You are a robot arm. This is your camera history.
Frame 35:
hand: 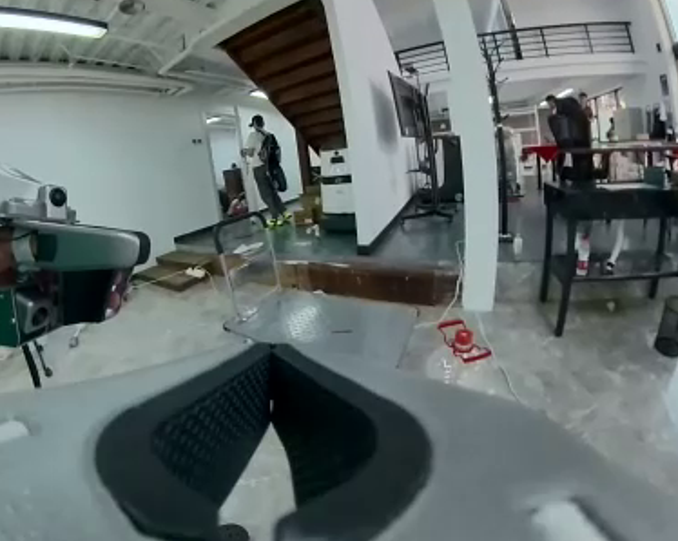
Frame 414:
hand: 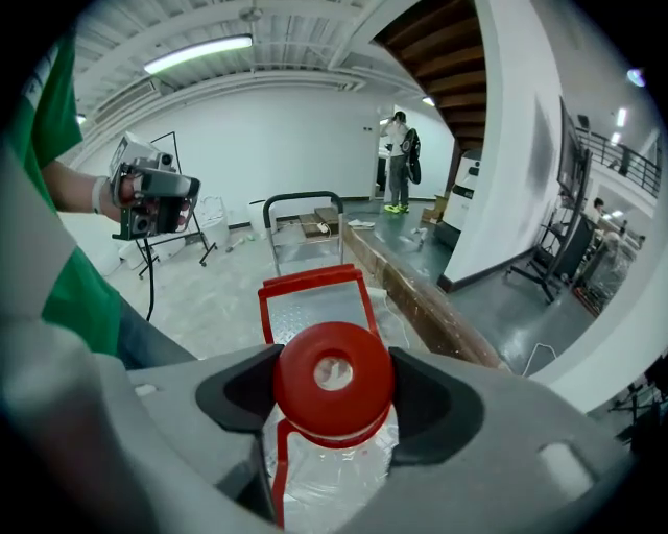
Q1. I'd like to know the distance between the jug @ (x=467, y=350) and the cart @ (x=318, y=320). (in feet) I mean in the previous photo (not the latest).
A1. 3.1 feet

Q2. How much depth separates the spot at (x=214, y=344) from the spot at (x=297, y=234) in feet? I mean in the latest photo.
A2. 5.1 feet

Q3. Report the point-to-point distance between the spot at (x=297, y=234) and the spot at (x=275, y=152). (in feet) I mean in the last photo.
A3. 5.0 feet

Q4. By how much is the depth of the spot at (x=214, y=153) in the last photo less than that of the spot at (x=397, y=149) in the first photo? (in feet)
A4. 4.8 feet

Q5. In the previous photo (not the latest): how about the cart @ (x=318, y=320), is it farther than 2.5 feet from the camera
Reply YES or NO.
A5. YES

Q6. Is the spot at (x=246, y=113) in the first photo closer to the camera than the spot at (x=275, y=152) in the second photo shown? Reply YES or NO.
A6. NO

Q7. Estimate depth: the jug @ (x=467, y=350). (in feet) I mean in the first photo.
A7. 3.2 feet

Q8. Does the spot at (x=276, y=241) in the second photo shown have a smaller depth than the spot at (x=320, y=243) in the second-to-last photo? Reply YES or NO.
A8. YES

